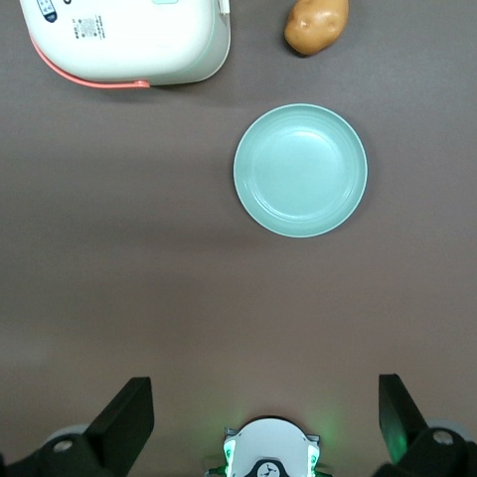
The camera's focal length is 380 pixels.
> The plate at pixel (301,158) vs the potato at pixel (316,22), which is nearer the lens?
potato
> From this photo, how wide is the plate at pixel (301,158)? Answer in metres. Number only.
0.200
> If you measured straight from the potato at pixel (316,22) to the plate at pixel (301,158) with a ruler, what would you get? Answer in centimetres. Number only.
18.2
